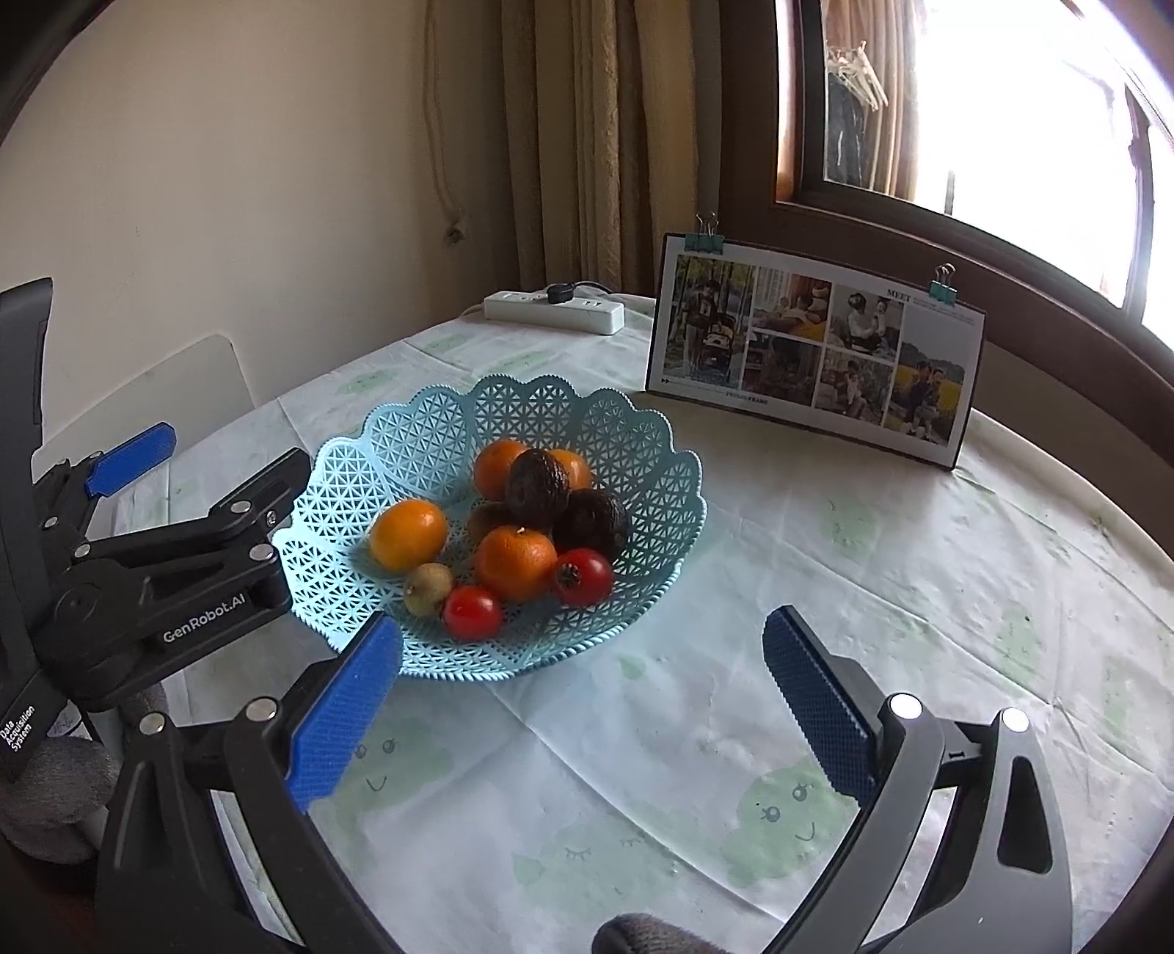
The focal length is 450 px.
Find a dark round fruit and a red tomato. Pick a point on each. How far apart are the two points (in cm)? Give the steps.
Dark round fruit: at (593, 521), depth ≈ 22.1 cm
Red tomato: at (585, 577), depth ≈ 19.2 cm
Difference in the image plane ≈ 2.3 cm
Depth difference = 22.1 - 19.2 = 2.9 cm
Straight-line distance = √(difference in the image plane² + depth difference²) = √(2.3² + 2.9²) = 3.7 cm
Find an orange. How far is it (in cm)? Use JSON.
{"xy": [409, 534], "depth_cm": 21.7}
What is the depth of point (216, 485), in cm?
30.4
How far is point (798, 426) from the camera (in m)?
0.34
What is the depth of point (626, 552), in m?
0.23
